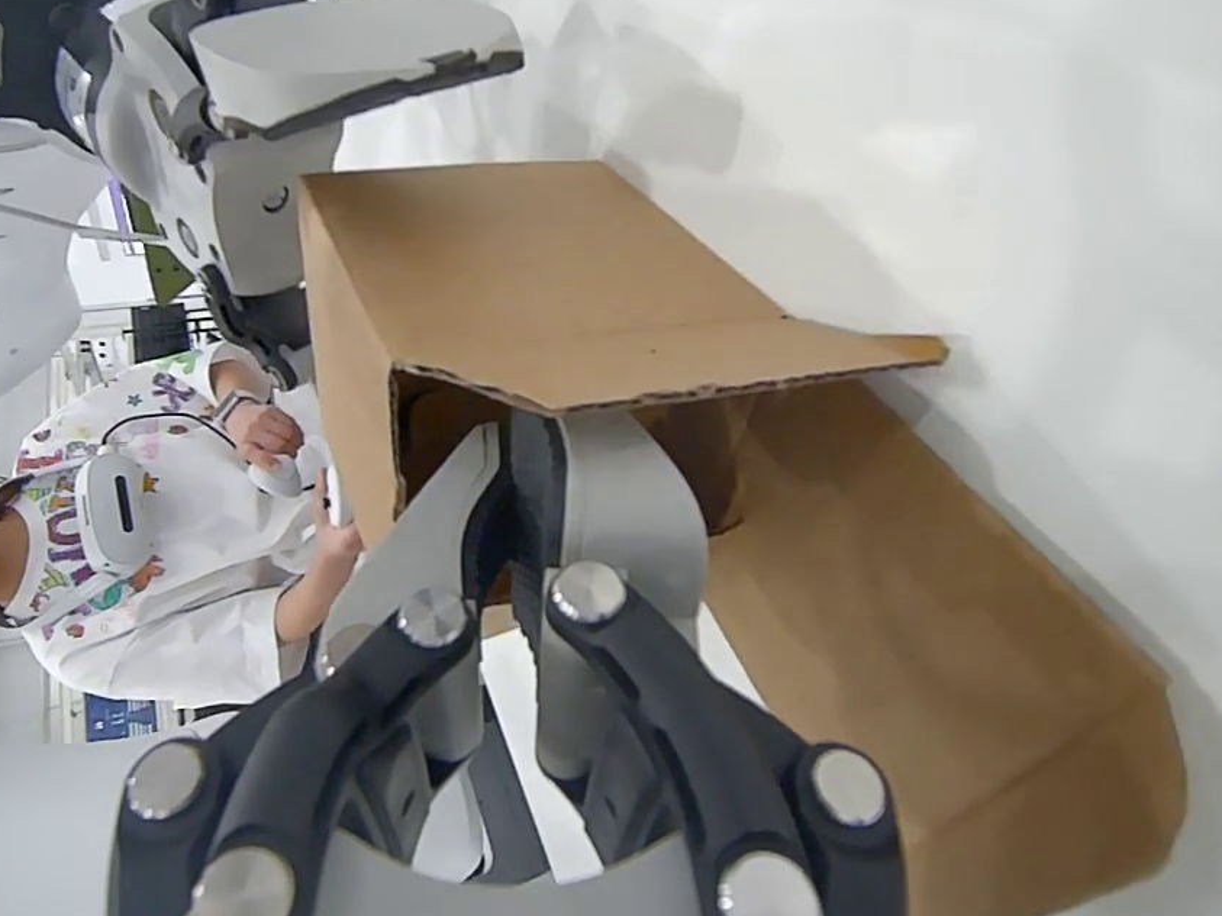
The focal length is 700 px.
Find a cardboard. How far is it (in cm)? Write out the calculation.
Position in the image: (880, 605)
Edges: (315, 177), (1171, 842)
Apparent span = sqrt((1171 - 315)^2 + (842 - 177)^2) = 1084 px
Real span: about 18.6 cm
Depth = focal length * real span / apparent span = 700 * 18.6 / 1084 = 12.0 cm
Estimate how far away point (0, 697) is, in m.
3.88
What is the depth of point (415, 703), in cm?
7.5
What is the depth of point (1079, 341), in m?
0.09
